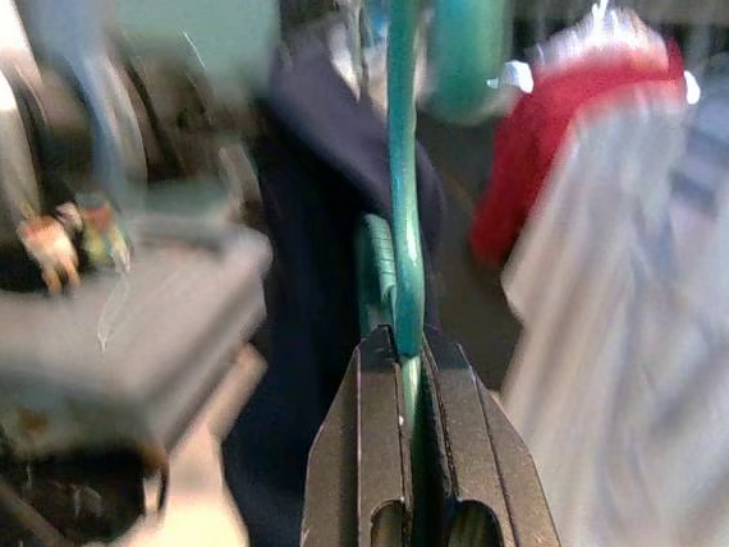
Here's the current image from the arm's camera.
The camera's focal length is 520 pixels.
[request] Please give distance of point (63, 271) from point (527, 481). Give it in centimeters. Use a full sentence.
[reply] Going straight from point (63, 271) to point (527, 481) covers 97.3 cm.
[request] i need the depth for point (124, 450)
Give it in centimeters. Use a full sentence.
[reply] From where the picture was taken, point (124, 450) is about 86.4 cm away.
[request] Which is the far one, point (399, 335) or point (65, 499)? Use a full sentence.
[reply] Between point (399, 335) and point (65, 499), the greater distance from the camera belongs to point (65, 499).
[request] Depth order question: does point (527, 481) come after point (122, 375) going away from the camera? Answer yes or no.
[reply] no
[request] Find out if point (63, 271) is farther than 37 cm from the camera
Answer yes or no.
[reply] yes
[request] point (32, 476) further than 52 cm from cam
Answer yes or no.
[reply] yes
